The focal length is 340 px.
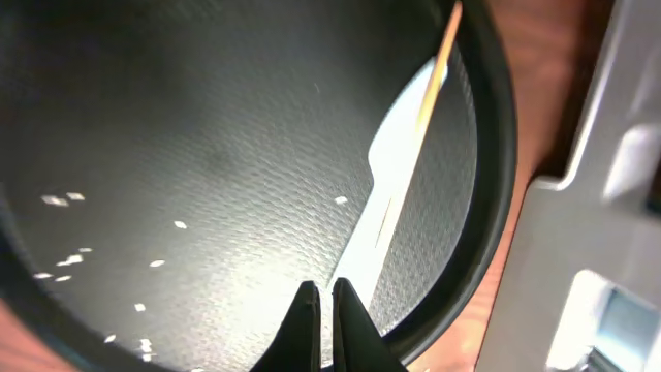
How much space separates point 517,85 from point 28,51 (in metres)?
0.308

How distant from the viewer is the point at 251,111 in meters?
0.212

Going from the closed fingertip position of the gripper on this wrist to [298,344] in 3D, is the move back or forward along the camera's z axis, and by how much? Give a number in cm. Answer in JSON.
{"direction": "back", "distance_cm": 3.0}

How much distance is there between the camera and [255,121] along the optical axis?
0.213m

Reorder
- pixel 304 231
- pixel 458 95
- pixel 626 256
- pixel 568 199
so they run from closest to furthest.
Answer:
pixel 626 256, pixel 568 199, pixel 458 95, pixel 304 231

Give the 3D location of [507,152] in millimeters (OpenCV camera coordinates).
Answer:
(105, -19, 194)

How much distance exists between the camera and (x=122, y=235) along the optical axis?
233 millimetres

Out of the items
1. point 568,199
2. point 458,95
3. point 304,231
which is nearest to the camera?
point 568,199

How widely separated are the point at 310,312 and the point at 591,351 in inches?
6.58

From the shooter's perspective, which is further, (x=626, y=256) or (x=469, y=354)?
(x=469, y=354)

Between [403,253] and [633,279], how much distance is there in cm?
11.6

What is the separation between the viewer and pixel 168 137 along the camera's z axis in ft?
0.715

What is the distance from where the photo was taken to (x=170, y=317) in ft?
0.800

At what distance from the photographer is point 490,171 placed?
0.671 feet

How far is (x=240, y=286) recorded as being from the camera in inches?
9.30

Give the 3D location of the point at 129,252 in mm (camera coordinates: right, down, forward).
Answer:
(-140, 48, 236)

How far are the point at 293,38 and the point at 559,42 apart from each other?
0.520 ft

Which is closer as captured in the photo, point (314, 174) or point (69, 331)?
point (314, 174)

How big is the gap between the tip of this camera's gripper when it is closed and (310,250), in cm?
13.4

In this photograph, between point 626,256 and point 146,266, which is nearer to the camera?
point 626,256

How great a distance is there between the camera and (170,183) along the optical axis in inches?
8.82

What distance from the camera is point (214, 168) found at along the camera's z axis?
0.221 m

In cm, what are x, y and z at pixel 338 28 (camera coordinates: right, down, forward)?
(0.6, -9.3, 19.9)

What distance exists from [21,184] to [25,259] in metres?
0.056

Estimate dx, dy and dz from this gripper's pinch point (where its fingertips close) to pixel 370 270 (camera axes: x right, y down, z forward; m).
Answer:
(0.028, 0.022, 0.126)

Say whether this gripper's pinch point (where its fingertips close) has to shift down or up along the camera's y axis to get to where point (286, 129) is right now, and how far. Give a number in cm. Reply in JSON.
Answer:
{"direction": "up", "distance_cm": 7.0}

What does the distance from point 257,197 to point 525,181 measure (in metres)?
0.175
